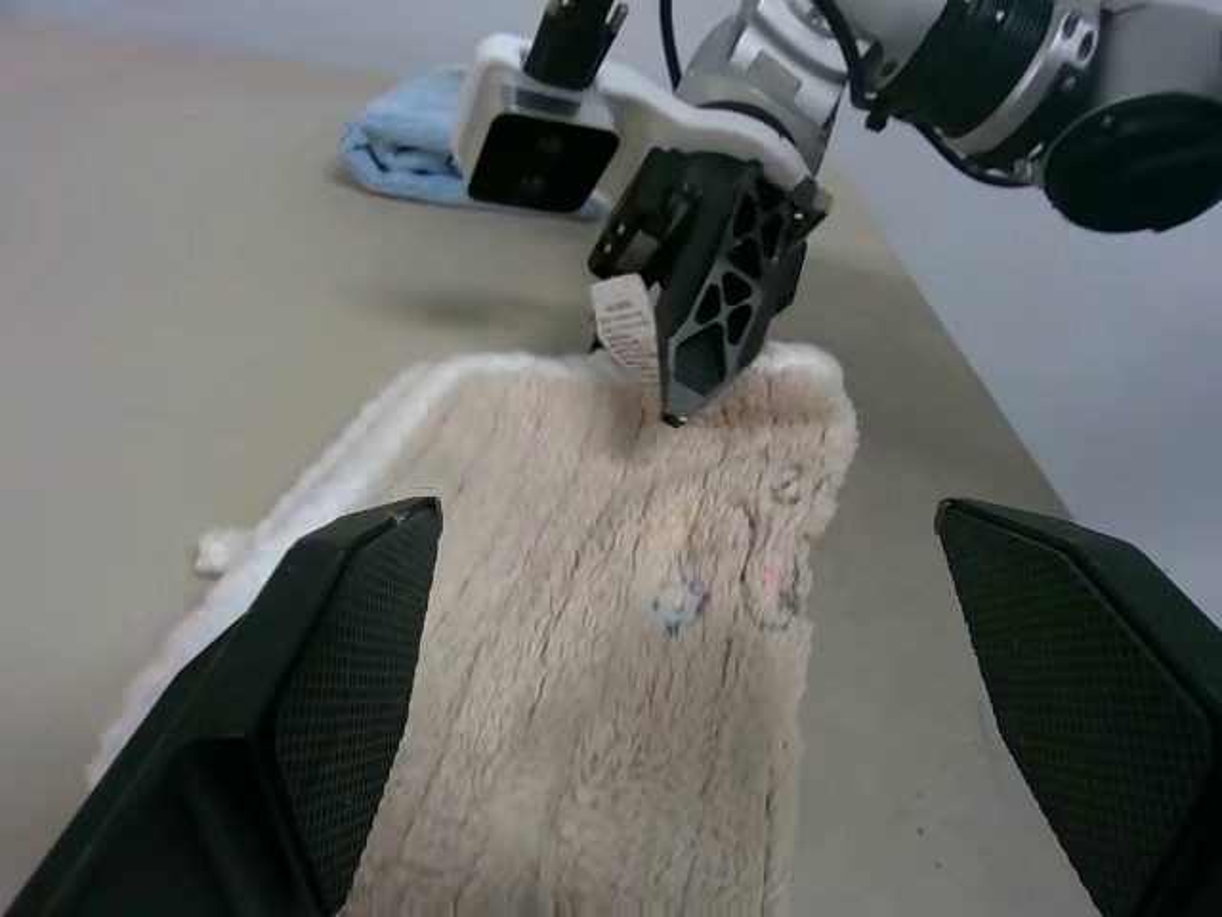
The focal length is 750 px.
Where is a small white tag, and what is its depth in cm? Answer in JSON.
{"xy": [625, 323], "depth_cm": 22.8}
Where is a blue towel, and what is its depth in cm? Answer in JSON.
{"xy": [396, 151], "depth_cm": 41.6}
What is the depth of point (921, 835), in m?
0.162
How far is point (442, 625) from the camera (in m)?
0.174
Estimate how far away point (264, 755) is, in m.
0.058
